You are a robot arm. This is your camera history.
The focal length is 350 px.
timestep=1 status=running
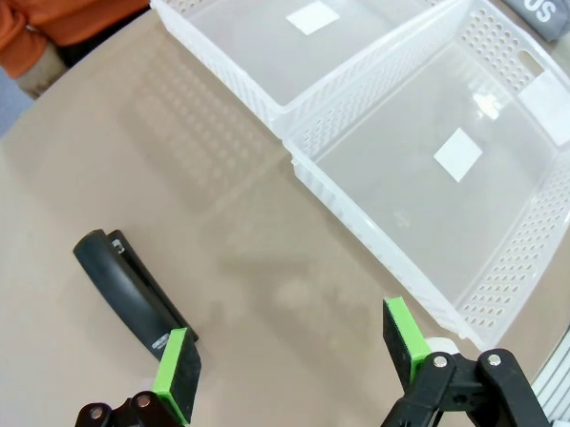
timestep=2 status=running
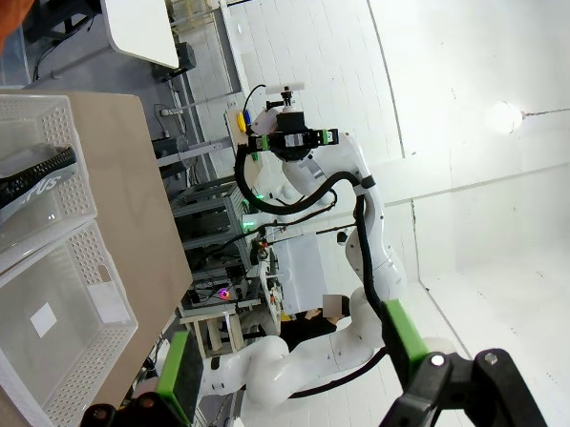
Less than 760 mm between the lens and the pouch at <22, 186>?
Yep.

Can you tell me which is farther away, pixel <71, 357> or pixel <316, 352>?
Pixel <316, 352>.

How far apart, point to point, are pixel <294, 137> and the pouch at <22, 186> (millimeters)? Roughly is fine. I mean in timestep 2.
437 mm.

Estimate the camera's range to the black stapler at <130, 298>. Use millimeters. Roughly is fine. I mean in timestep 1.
227 mm.

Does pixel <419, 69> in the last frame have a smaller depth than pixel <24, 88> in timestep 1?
Nope.

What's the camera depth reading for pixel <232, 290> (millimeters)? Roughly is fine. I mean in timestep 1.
278 mm.

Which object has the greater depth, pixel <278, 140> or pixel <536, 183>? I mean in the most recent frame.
Pixel <536, 183>.

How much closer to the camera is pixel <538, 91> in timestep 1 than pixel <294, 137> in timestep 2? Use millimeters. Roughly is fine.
300 mm.

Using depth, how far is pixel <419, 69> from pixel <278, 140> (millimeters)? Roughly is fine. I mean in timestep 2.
3594 mm.

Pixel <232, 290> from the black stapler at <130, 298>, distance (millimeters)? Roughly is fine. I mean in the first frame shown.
85 mm.

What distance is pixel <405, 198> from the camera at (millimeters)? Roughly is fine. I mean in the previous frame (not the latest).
297 mm.

